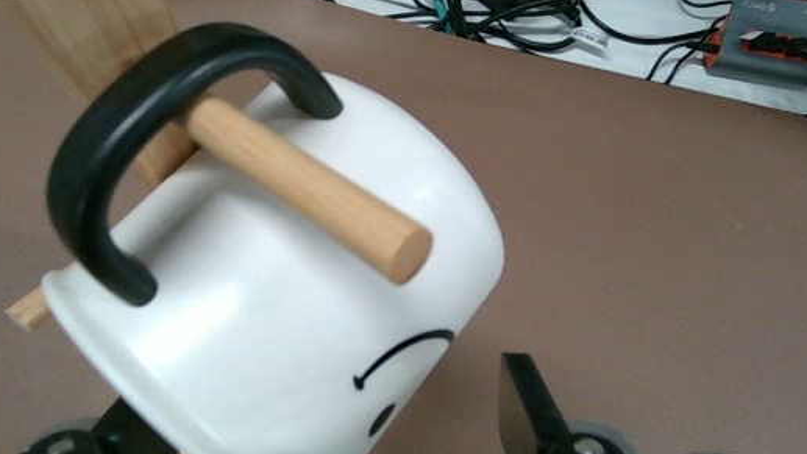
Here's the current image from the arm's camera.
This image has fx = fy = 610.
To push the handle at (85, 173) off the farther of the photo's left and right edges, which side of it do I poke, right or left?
left
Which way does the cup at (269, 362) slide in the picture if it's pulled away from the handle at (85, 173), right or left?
right
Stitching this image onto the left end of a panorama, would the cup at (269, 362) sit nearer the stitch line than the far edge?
no
